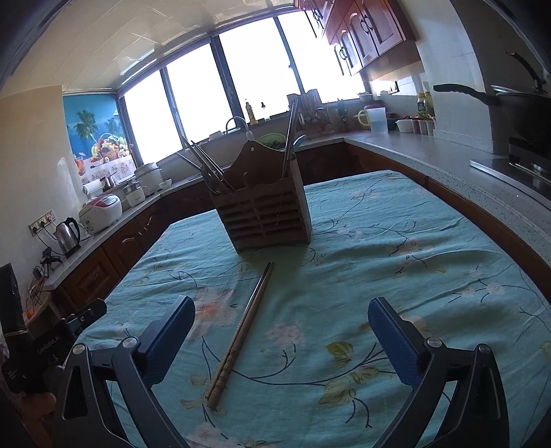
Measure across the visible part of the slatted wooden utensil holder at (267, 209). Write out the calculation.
True size ≈ 18.5 cm
Opposite edges: (246, 142), (269, 245)
Size in pixels = √((269 − 246)² + (245 − 142)²) = 106 px
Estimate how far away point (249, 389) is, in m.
0.155
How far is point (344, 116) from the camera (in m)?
1.612
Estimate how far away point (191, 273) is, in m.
0.365
